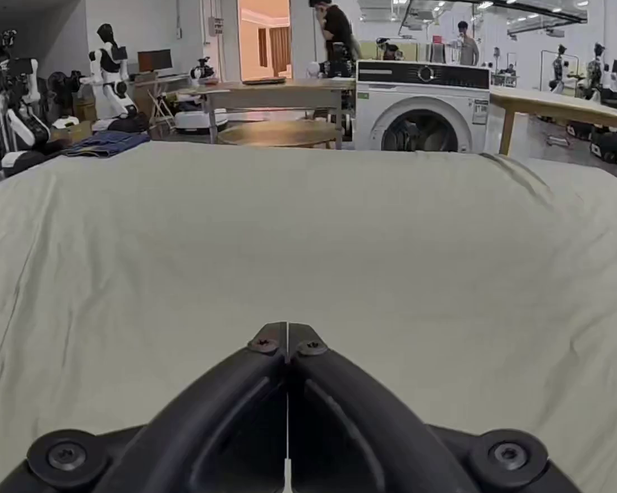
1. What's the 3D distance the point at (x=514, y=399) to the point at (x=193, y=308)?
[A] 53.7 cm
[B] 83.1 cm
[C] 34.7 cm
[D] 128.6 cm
C
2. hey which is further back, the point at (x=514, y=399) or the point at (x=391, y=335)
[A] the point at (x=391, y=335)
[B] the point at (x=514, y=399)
A
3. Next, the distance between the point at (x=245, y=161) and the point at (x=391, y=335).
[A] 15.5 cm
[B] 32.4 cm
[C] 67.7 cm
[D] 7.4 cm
C
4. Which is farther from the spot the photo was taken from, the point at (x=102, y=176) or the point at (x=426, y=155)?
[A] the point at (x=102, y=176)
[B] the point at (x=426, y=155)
B
